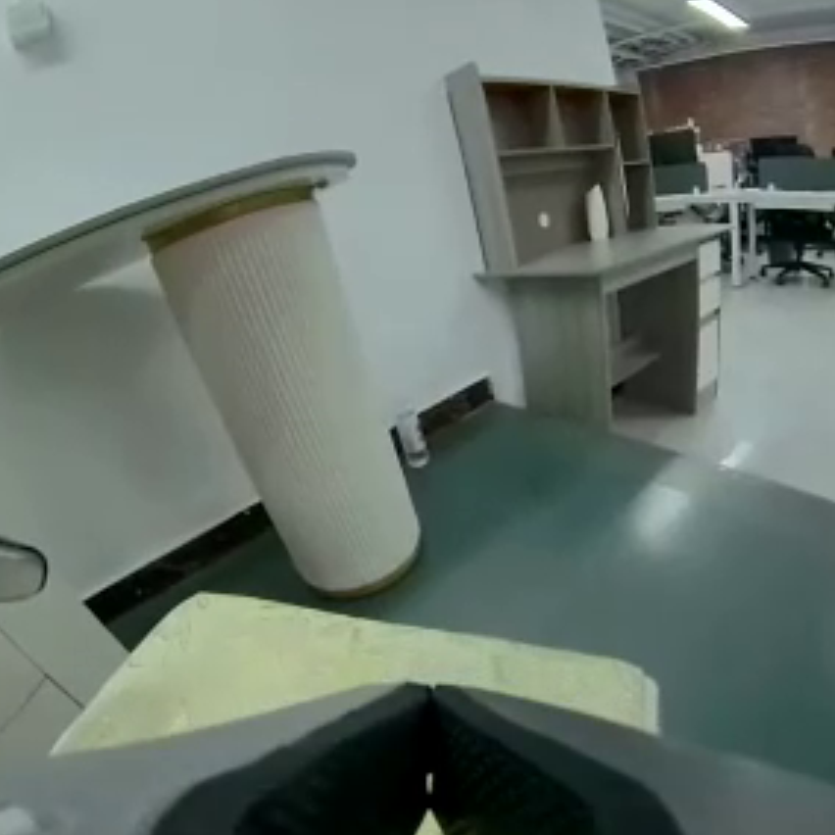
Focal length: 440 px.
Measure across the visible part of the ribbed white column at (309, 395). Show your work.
Actual size ≈ 24.1 cm
Edge pixels: (225, 423), (365, 378)
Size in the image = √((365 − 225)² + (423 − 378)²) = 147 px
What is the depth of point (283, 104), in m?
0.850
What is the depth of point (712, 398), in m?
1.753
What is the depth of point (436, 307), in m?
1.281
